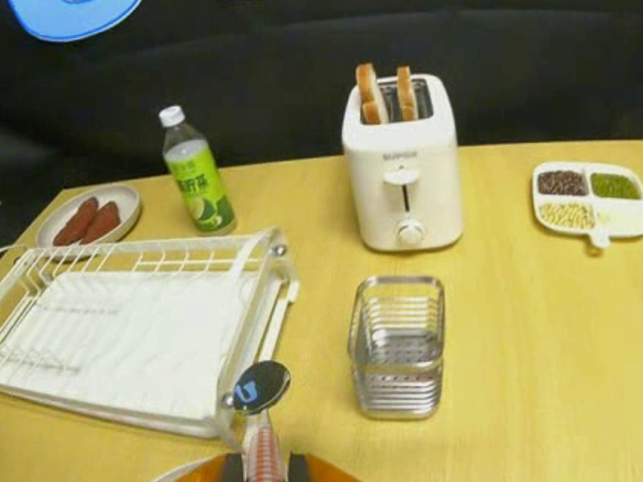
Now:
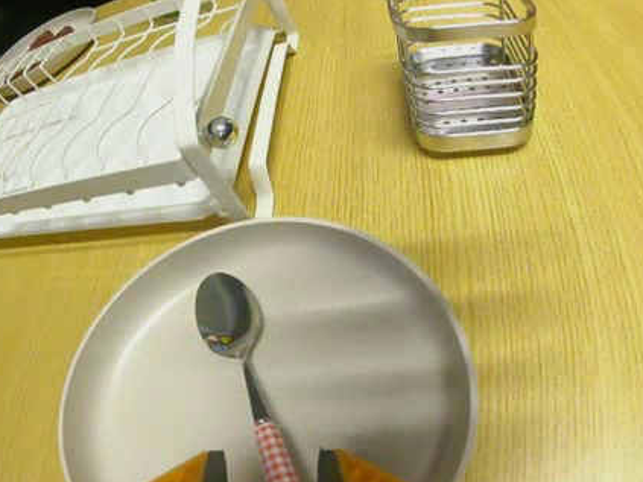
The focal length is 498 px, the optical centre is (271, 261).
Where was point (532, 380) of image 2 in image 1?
out of view
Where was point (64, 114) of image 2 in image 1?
[109, 306]
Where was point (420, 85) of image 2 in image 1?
[370, 371]
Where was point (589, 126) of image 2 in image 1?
[484, 400]
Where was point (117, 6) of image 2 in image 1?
[157, 187]
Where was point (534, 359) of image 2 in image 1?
out of view
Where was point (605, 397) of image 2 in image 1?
out of view
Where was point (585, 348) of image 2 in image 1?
out of view
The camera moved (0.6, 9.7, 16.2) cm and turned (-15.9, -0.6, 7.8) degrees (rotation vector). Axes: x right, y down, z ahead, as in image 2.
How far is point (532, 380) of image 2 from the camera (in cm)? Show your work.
Same point in image 1: out of view, so can't triangulate
Depth ≈ 19.4 cm
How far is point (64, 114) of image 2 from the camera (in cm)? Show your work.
Same point in image 1: (109, 306)
Lens distortion: too large to triangulate
Depth ≈ 48.9 cm
